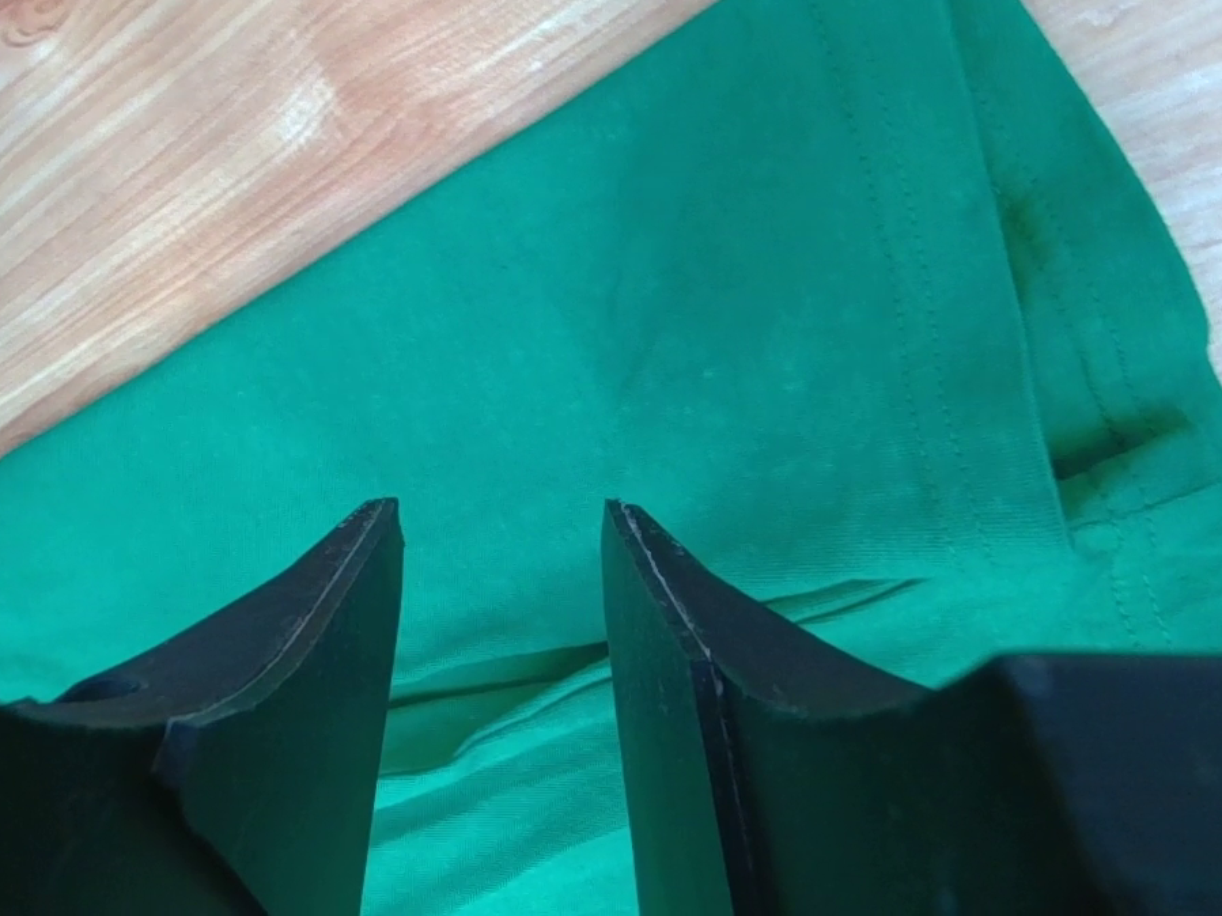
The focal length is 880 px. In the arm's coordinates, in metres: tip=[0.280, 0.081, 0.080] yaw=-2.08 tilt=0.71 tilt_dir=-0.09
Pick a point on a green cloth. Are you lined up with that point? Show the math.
Green cloth: pixel (787, 306)
Spot straight below the gripper: (596, 431)
Gap right in the image ≈ 0.042 m
Gap up in the image ≈ 0.031 m
Image right, in the arm's axes = (cos(yaw), sin(yaw)) = (cos(-2.08), sin(-2.08)) = (-0.487, -0.873)
Image up, in the arm's axes = (-sin(yaw), cos(yaw)) = (0.873, -0.487)
Move = gap right × image right + gap up × image up = 0.042 × (-0.487, -0.873) + 0.031 × (0.873, -0.487) = (0.007, -0.052) m
Goal = tip + move = (0.280, 0.081) + (0.007, -0.052) = (0.287, 0.029) m
Length of the move = √(0.007² + (-0.052)²) = 0.052 m
Lined up (within 0.02 m)? 0.052 ≥ 0.02, so no
